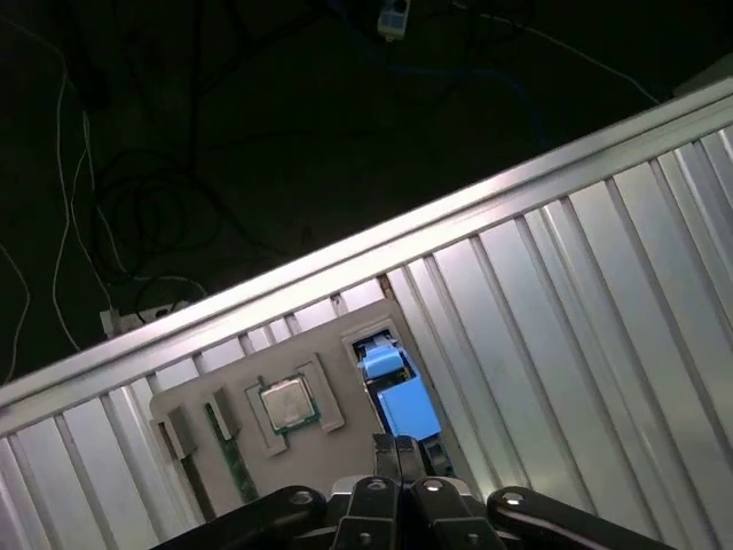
### What's the z-distance of the square silver processor chip from the camera (cm)? Roughly is fine.
Approximately 34 cm.

### Measure how far the ribbed aluminium table at (573, 288) and the point at (184, 59) are from each other. In cm, please. Roughly is fine.
About 122 cm, straight-line.

### Next, the distance between the grey moulded tray at (229, 384) and the point at (629, 385). In cm, please. Roughly is fine.
About 32 cm apart.

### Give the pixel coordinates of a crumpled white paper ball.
I can't tell, because I don't see any crumpled white paper ball.

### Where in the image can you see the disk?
No disk in view, so I can't say.

### At which pixel can you see a thin green memory stick, and how far away, in cm?
(236, 458), 34 cm

